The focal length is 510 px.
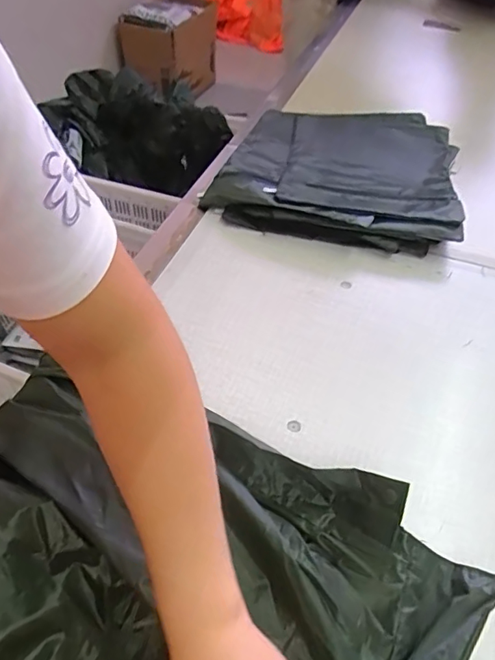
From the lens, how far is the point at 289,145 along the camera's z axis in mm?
890

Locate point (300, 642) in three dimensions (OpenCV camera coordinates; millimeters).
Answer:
(42, 248, 380)

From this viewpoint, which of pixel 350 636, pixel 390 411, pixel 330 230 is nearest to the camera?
pixel 350 636

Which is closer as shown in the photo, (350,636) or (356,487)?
(350,636)

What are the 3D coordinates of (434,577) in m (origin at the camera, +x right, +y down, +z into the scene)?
(0.161, 0.214, 0.422)

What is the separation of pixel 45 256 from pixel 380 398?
414 mm

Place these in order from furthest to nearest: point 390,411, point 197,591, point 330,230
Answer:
1. point 330,230
2. point 390,411
3. point 197,591

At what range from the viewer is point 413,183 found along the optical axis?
814 mm

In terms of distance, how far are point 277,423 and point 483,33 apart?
1.44 metres

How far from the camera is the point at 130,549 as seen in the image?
37.1cm

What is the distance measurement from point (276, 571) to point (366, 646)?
8.6 cm

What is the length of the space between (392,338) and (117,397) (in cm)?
41.7

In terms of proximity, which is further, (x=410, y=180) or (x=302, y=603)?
(x=410, y=180)

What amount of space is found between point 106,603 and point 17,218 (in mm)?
311

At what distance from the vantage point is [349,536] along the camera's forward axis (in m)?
0.44

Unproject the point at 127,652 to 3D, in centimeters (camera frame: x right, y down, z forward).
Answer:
(-9.3, 24.9, 36.7)

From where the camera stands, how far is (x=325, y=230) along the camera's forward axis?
2.415 feet

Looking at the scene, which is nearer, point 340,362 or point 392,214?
point 340,362

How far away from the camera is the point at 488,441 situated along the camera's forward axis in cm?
52.8

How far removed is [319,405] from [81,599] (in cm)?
30.1

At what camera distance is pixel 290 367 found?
583 millimetres

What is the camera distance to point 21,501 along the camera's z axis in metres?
0.39

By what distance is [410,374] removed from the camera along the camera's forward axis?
0.59m
